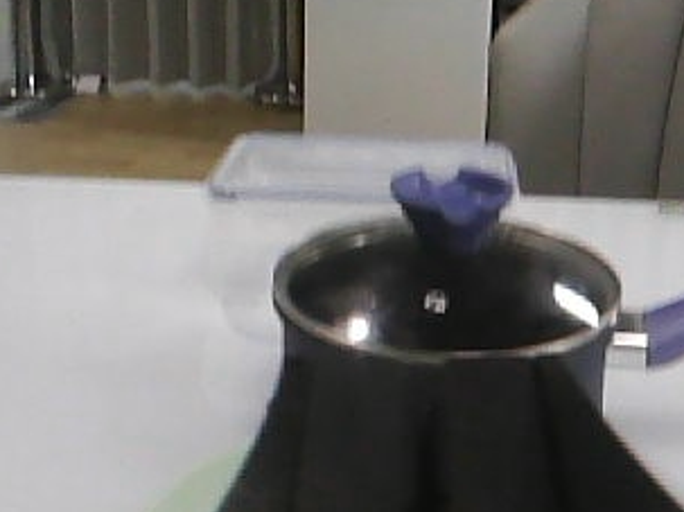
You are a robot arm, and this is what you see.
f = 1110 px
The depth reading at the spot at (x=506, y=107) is 1.612 m.
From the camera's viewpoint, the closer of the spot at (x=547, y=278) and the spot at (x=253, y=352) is the spot at (x=547, y=278).
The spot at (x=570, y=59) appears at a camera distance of 1.614 m.
